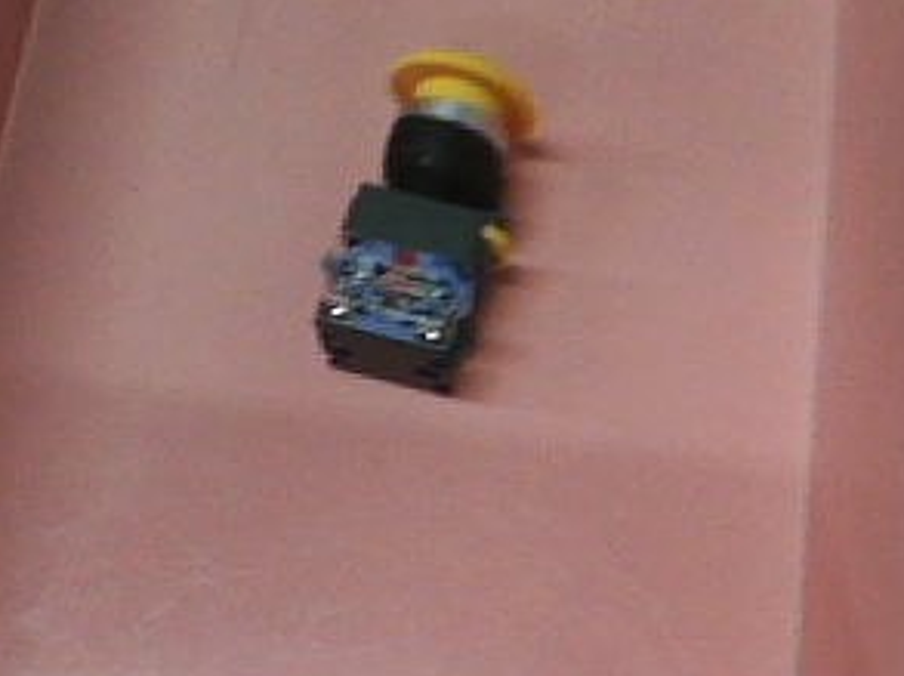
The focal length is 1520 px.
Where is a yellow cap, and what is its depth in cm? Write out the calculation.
Pixel: (473, 78)
Edge pixels: (397, 61), (536, 112)
Span in the image = sqrt((536 - 397)**2 + (112 - 61)**2) = 148 px
Physical span ~ 3.7 cm
Depth = focal length * physical span / span in the image = 1520 * 3.7 / 148 = 38.0 cm
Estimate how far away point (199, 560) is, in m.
0.370
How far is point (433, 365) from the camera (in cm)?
36.7
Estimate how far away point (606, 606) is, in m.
0.366
